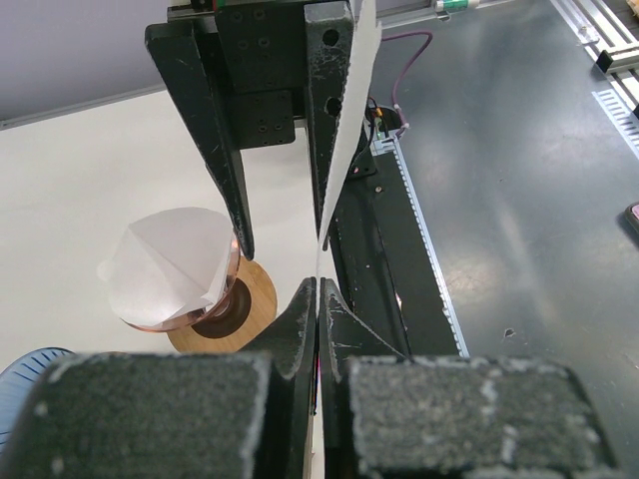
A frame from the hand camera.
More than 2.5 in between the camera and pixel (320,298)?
Yes
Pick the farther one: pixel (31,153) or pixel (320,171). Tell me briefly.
Of the pair pixel (31,153) and pixel (320,171), the one farther out is pixel (31,153).
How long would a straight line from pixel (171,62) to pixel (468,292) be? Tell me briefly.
The estimated distance from pixel (468,292) to pixel (171,62) is 18.2 in.
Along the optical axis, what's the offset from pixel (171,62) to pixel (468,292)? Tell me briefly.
Along the optical axis, pixel (468,292) is offset behind pixel (171,62) by 13.8 in.
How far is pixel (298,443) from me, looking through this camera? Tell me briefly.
The depth of pixel (298,443) is 2.4 in.
